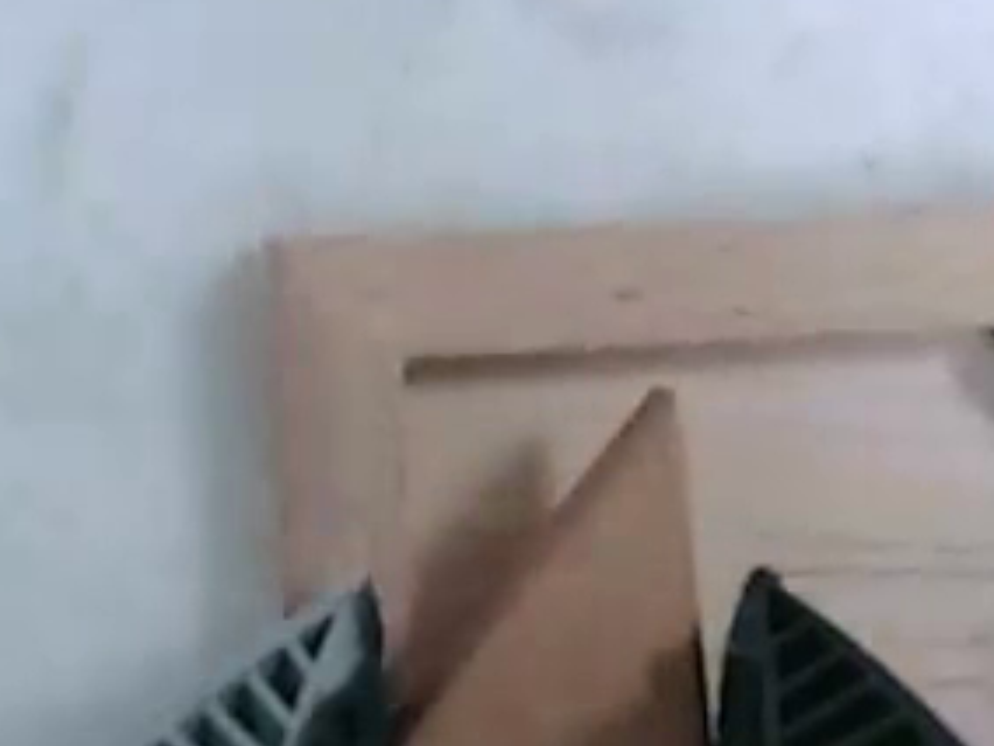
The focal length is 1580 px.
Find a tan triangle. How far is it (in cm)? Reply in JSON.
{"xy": [561, 744], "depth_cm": 11.4}
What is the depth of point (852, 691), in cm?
10.5
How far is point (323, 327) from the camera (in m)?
0.12
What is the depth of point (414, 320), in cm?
12.3
